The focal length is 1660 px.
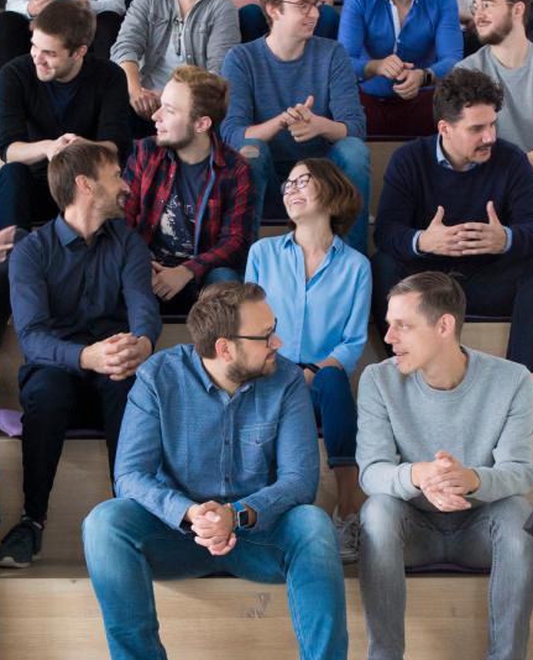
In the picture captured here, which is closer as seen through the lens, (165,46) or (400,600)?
(400,600)

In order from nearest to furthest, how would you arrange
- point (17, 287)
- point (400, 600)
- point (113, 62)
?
point (400, 600) < point (17, 287) < point (113, 62)

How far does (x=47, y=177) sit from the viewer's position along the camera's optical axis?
4.09 meters

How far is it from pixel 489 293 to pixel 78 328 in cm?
99

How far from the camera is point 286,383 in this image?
325cm

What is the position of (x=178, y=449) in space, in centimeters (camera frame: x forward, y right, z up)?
(321, -17, -23)

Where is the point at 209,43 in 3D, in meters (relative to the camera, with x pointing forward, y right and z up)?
(4.81, -0.17, 0.83)

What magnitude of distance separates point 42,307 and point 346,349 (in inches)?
26.3

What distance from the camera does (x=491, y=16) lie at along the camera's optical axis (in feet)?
15.0

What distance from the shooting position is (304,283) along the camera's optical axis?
3.73 metres

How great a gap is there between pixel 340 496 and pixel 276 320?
406mm

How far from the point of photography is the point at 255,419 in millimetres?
3220

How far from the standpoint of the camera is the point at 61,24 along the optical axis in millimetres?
4199

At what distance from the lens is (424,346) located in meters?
3.22

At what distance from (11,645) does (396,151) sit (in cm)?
161

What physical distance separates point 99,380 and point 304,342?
0.48 meters

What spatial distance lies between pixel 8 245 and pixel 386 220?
91 cm

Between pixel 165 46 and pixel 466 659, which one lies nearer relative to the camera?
pixel 466 659

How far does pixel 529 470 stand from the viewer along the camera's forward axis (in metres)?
3.18

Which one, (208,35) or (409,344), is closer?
(409,344)

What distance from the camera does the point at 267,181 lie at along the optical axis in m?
4.40

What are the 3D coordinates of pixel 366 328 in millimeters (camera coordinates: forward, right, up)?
(3721, 223, 5)

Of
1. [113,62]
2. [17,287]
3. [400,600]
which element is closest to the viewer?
[400,600]
